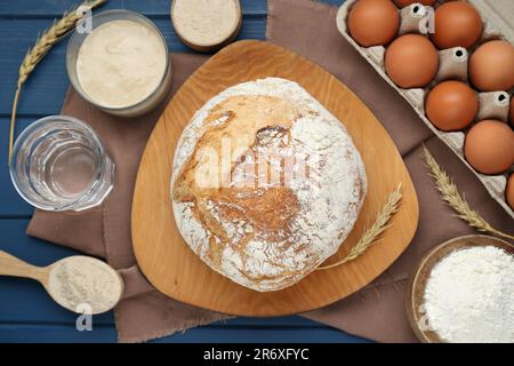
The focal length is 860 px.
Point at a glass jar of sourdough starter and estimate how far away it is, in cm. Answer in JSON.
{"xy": [120, 63], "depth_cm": 73.3}
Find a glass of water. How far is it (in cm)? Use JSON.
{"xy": [61, 165], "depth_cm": 76.9}
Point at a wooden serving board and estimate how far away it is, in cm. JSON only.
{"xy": [214, 285], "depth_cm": 73.7}
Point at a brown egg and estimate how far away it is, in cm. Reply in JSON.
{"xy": [451, 105], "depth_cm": 70.6}
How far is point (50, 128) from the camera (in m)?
0.743
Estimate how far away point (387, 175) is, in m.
0.733
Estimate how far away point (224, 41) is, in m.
0.748
